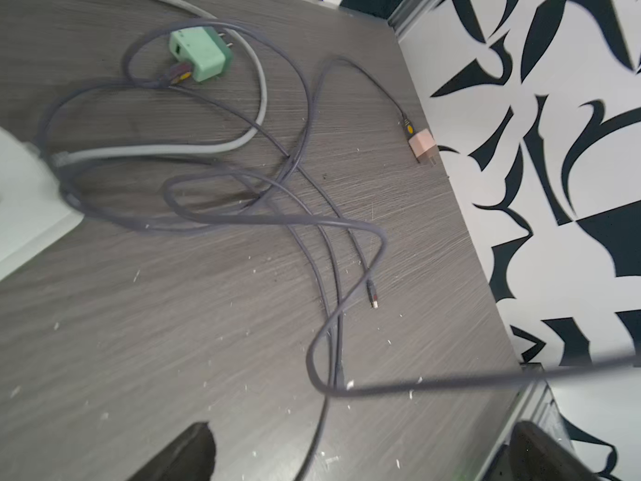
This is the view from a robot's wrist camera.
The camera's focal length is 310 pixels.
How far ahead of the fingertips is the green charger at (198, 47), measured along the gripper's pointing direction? 31.7 centimetres.
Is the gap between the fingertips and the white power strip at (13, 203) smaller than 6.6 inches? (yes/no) No.
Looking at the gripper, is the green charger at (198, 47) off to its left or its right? Left.
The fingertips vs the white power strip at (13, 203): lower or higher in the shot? Lower.
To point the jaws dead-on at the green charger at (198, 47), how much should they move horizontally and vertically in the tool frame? 16.2 centimetres to the left and 13.3 centimetres up.
